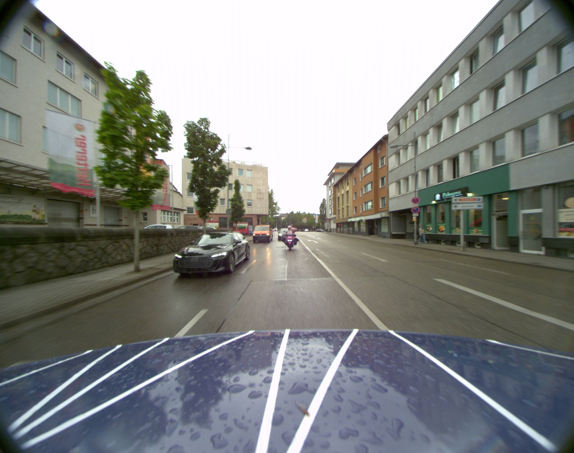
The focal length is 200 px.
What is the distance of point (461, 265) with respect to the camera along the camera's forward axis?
28.7 ft

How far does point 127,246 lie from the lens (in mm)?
8921

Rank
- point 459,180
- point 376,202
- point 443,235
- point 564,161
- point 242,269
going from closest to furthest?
point 242,269 < point 564,161 < point 459,180 < point 443,235 < point 376,202

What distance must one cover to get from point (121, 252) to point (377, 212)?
28.3 m

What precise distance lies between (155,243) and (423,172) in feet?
73.3

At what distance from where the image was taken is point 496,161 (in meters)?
12.8

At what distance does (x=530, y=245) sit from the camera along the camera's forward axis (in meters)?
11.4

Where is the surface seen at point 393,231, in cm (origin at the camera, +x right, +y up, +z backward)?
(1312, -37, -2502)

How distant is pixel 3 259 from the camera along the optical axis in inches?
199

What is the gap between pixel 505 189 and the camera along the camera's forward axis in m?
11.6

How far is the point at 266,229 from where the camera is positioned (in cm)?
2294

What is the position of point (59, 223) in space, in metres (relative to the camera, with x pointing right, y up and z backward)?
(-20.26, 0.43, -17.84)

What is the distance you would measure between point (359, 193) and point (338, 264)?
30.4m

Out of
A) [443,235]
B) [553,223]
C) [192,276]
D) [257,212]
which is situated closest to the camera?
[192,276]

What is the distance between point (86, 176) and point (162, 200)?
17.2ft

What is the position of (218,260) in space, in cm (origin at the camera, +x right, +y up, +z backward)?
(-228, -105, -661)

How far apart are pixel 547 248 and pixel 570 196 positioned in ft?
14.5

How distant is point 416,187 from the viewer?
813 inches

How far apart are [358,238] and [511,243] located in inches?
734

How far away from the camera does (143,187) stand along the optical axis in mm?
6691

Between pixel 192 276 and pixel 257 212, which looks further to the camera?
pixel 257 212

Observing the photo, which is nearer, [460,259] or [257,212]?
[460,259]

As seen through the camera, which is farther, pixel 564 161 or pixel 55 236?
pixel 564 161
